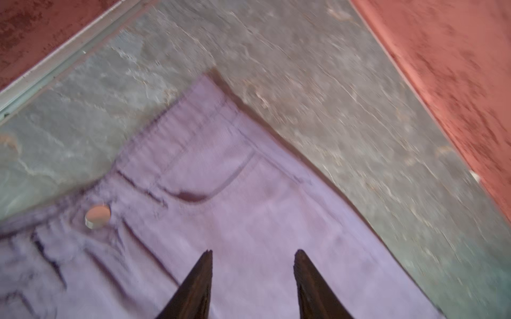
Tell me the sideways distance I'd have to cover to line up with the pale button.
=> About 152 mm left, I think.
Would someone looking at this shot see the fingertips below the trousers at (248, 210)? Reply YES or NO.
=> YES.
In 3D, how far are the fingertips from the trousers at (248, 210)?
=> I'd put it at 118 mm.
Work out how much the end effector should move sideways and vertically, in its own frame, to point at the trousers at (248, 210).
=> It's 6 mm left and 60 mm down in the gripper's frame.
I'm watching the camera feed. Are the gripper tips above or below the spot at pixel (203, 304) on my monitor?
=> In the photo, the gripper tips are above the spot at pixel (203, 304).
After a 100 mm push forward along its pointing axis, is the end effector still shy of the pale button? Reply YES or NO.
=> NO
